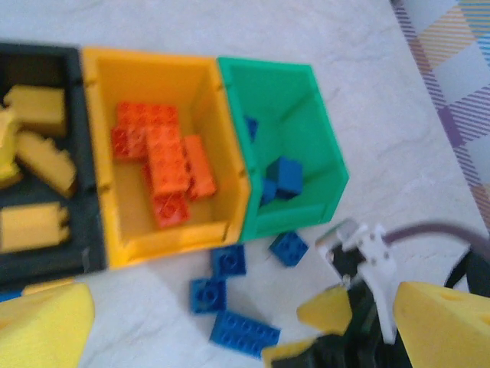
Question: If the yellow brick near [38, 106] started tipping sideways toward the blue brick near [288, 247], which side of the yellow brick near [38, 106], left or right as the camera sees it, would need a brace?
Answer: right

Question: Along the camera's left-right direction, which way would the yellow brick near [38, 106] have to move to get farther from the orange brick near [203, 187]: right or left?
Answer: left

Question: Were the blue brick near [288, 247] and the orange brick near [203, 187] swapped, would the camera then see the blue brick near [288, 247] to the left or right of the orange brick near [203, 187]?
Answer: left

